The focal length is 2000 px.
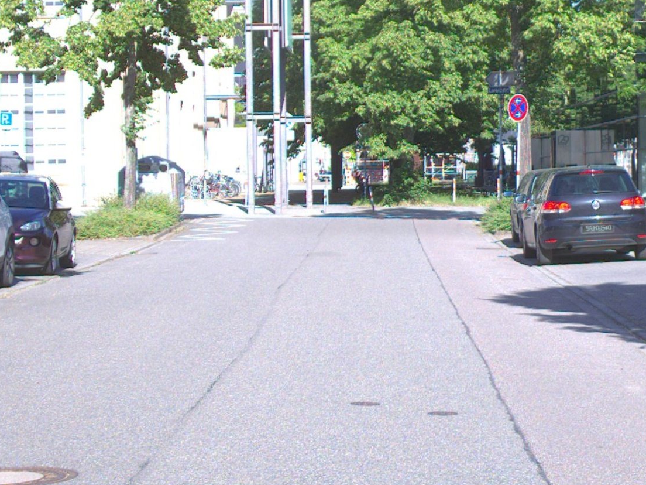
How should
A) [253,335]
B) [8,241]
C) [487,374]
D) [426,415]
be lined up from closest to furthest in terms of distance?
[426,415] < [487,374] < [253,335] < [8,241]

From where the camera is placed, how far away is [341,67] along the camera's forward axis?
2662 inches

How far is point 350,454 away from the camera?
1048 centimetres

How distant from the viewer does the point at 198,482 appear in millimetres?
9618

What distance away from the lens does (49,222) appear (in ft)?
96.2

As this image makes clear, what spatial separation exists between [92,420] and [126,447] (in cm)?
134

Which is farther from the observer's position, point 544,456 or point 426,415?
point 426,415

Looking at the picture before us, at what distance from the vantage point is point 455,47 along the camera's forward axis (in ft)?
215

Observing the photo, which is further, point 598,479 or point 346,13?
point 346,13

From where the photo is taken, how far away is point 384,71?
2657 inches

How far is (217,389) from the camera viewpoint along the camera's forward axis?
528 inches

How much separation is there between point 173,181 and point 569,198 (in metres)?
20.9

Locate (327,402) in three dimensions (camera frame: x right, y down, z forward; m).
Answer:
(0.03, 1.01, 12.77)

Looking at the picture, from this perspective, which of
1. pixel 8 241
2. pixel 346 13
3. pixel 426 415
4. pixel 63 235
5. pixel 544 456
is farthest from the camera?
pixel 346 13

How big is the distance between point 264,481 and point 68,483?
3.04 feet

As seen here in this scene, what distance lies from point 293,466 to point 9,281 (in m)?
17.4

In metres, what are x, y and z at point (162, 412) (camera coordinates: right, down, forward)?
(-0.97, 1.02, 12.28)

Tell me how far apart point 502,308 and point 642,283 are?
13.6ft

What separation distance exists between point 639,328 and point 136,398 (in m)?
6.83

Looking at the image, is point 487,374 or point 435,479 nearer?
point 435,479

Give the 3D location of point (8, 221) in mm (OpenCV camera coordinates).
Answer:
(-3947, -268, 25372)

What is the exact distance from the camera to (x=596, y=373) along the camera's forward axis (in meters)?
14.4

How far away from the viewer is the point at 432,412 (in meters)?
12.2
